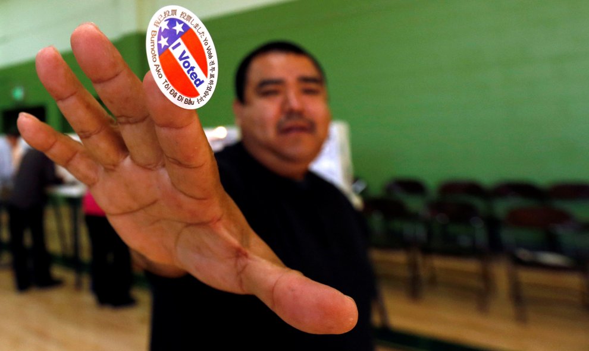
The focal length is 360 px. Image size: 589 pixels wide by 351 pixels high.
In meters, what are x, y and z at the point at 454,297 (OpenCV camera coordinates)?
(1.32, 1.01, 3.00)

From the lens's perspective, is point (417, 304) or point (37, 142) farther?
point (417, 304)

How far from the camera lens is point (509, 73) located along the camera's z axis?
155 inches

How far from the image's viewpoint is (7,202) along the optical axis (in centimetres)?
106

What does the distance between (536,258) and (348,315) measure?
2863 mm

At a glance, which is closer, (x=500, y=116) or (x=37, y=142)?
(x=37, y=142)

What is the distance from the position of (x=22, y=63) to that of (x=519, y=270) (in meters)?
3.95

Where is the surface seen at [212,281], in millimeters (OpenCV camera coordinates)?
(-72, 94, 322)

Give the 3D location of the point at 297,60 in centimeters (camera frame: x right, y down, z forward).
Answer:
(1, -19, 61)

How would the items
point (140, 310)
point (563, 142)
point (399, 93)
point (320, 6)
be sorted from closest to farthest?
point (320, 6) < point (140, 310) < point (563, 142) < point (399, 93)

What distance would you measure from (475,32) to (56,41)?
464 cm

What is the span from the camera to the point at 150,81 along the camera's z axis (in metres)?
0.21

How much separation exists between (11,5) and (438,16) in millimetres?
4651

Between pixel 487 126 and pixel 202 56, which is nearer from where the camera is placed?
pixel 202 56

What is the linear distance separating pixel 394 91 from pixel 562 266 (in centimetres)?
290

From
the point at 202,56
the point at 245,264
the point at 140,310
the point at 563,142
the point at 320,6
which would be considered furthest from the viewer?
the point at 563,142

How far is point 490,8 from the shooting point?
3545 mm

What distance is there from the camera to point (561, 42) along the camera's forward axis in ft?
11.0

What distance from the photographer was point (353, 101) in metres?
4.99

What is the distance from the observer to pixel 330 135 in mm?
2885

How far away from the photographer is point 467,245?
2.99 metres

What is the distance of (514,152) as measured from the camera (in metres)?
3.93

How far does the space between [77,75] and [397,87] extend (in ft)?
15.6
